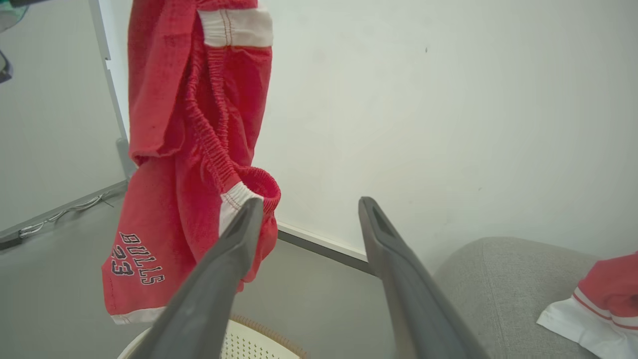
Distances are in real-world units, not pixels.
Any idea how far the spot at (431, 266) is from the spot at (334, 200)?
around 12.1 inches
Guess how far the spot at (241, 45) is from the lens.
around 7.1 inches
Say which is nearer to the lens: the spot at (428, 113) or the spot at (431, 266).
the spot at (428, 113)
Say the depth of the spot at (334, 200).
around 26.4 inches
For this image, determine the depth of the spot at (529, 74).
around 15.7 inches
How far from the camera would you say the spot at (243, 136) is?
around 7.9 inches
Please tell me the depth of the spot at (496, 122) as seen from the camera.
around 17.7 inches
